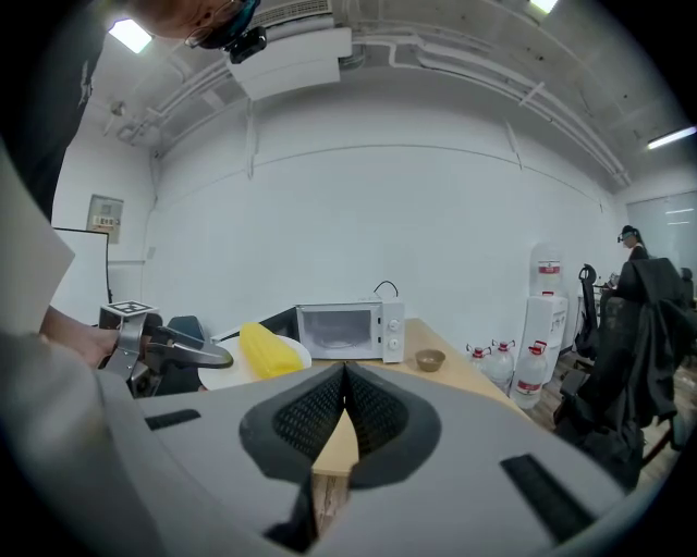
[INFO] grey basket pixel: grey basket not found
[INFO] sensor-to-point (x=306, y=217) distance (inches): 43.2
